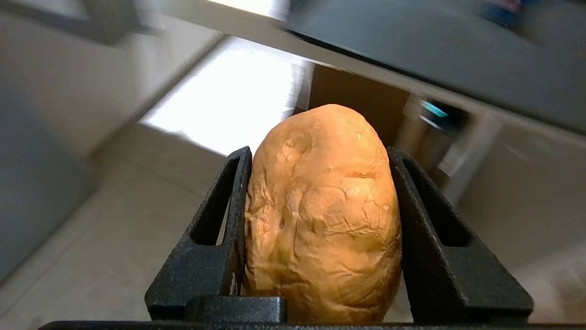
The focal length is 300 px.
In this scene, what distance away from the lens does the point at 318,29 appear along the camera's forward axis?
355 millimetres

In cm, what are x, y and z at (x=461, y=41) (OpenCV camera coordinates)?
(20.1, -14.9, 35.4)

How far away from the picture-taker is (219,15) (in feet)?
1.271

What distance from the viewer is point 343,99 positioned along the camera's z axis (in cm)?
114.4

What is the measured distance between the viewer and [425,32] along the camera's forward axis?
0.364 m

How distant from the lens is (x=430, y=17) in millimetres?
385

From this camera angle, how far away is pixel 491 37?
36.4 cm

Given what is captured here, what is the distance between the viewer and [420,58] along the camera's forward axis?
33.0 cm

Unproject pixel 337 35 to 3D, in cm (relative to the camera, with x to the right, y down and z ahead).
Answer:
(5.0, -15.3, 34.9)

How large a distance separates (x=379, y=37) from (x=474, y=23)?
5.45 inches

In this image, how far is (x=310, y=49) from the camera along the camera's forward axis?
1.160 feet
